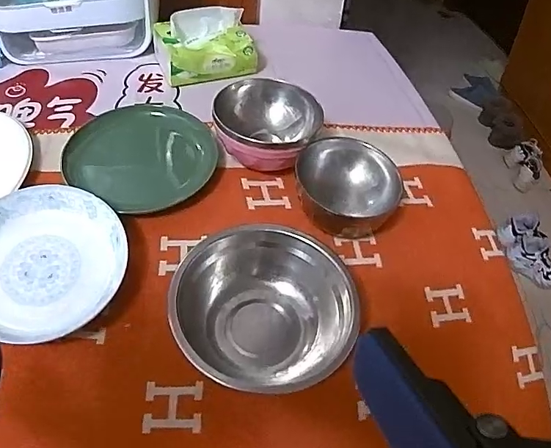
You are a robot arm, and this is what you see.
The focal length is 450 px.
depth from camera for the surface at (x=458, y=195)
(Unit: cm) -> approximately 53.2 cm
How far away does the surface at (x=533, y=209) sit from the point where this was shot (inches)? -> approximately 64.6 in
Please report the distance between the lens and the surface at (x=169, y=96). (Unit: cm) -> approximately 58.7 cm
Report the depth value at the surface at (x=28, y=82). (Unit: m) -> approximately 0.580 m
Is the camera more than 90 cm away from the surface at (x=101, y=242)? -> nope
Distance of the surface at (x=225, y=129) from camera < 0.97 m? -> yep
